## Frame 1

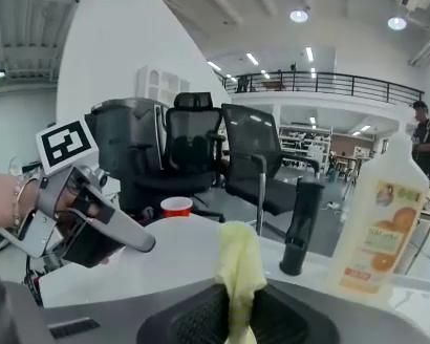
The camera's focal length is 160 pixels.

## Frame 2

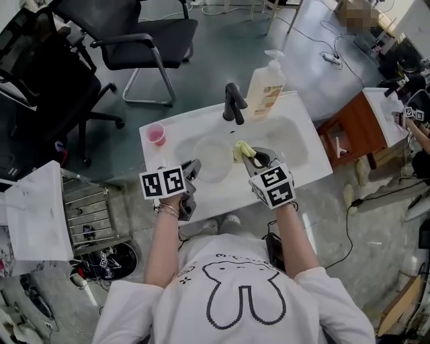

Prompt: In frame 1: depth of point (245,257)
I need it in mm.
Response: 89

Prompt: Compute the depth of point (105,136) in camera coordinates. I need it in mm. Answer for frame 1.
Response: 1250

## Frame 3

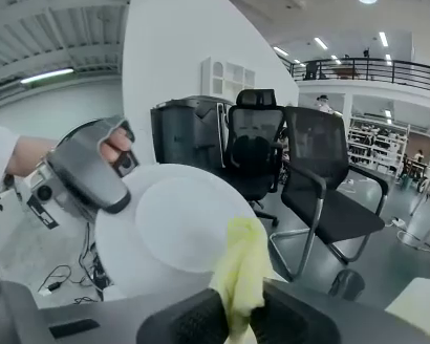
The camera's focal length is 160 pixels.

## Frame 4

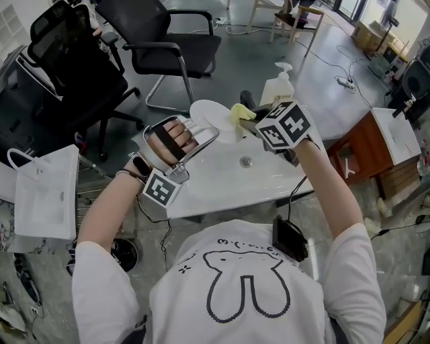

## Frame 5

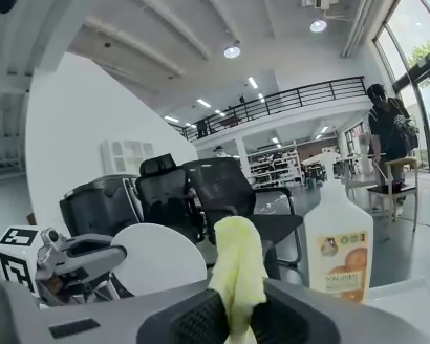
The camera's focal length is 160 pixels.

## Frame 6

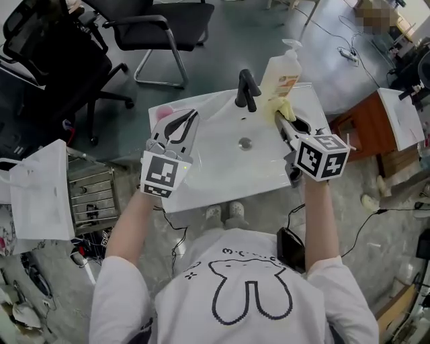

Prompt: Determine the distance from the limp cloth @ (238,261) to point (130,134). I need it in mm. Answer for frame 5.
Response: 3421

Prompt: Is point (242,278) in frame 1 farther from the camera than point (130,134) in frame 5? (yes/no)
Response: No

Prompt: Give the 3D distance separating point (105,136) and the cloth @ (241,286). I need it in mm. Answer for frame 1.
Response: 1548

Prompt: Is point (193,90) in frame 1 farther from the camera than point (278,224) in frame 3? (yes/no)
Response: Yes

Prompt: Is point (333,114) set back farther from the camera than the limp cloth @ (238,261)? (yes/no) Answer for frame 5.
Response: Yes

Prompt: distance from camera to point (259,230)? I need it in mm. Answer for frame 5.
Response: 867

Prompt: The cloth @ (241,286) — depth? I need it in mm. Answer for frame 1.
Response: 78

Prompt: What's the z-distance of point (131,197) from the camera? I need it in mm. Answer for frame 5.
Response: 1406

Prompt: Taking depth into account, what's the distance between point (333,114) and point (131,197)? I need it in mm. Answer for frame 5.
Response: 6268

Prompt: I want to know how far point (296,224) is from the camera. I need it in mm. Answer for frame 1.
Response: 225

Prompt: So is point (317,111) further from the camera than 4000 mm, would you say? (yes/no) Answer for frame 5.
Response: Yes

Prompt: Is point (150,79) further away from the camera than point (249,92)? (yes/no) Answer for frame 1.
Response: No

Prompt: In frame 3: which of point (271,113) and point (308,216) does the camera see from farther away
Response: point (271,113)

